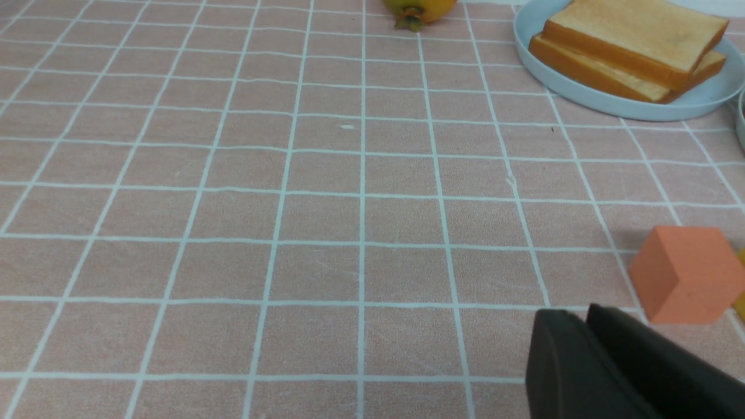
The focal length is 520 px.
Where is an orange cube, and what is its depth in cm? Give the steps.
Position in the image: (684, 273)
Edges: (686, 226), (686, 324)
Size in the image = 324 - 226 = 98 px
True size ≈ 4.8 cm
Distance from the camera = focal length × true size / size in the image = 520 × 4.8 / 98 = 25.5 cm
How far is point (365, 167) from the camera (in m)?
0.325
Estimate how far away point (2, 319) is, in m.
0.232
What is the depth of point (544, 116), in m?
0.382
